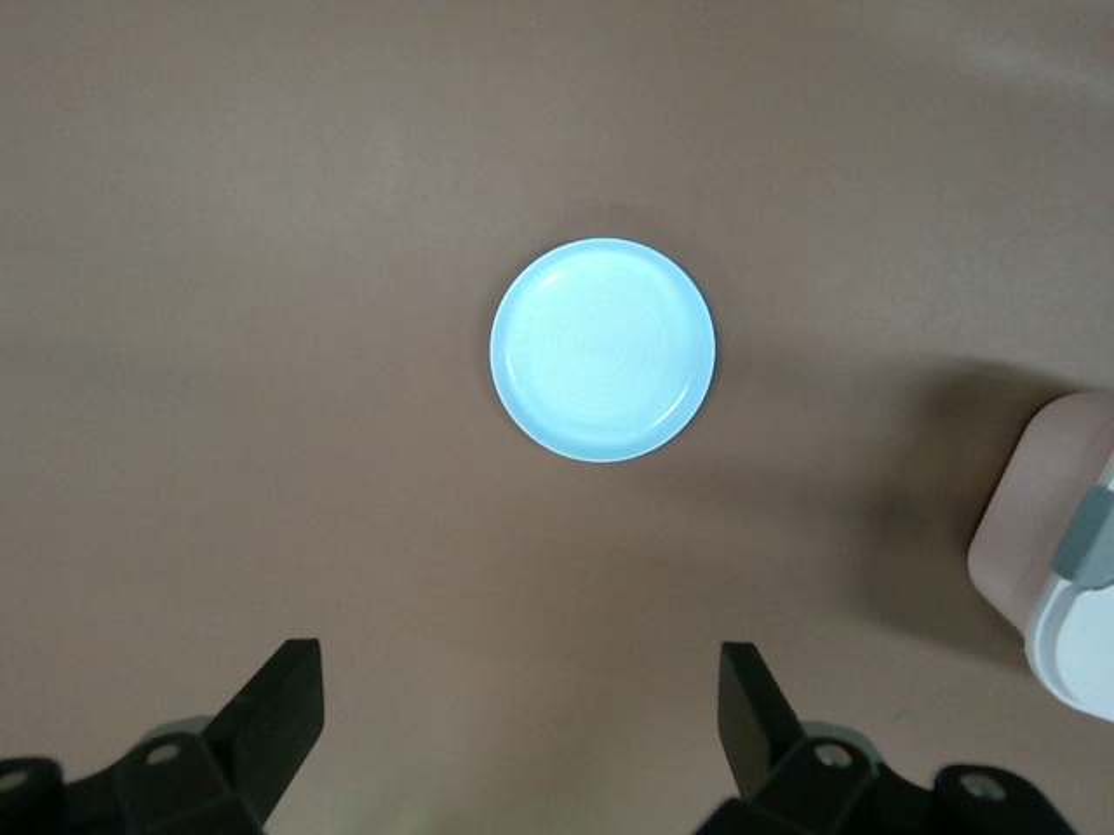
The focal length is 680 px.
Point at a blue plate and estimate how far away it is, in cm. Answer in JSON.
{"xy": [601, 334], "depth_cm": 56.7}
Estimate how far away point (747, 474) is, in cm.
59.6
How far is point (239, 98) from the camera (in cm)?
54.7
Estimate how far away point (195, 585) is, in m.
0.640
